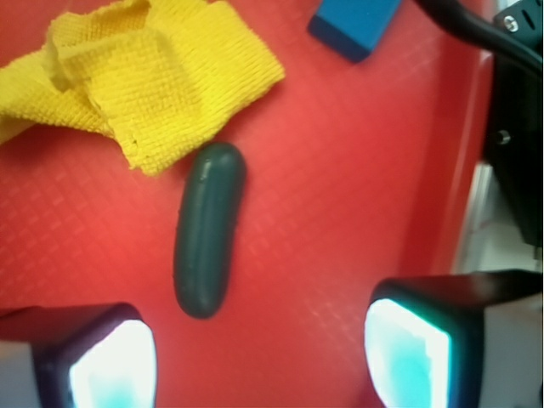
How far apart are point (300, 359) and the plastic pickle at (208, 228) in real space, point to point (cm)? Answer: 9.0 centimetres
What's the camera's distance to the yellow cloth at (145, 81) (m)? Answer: 0.083 metres
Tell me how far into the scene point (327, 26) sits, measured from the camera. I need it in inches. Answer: 4.5 inches
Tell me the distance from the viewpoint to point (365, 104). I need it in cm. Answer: 12.8 centimetres
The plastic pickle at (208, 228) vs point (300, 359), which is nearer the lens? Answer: the plastic pickle at (208, 228)
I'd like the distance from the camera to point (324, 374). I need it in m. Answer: 0.148 metres
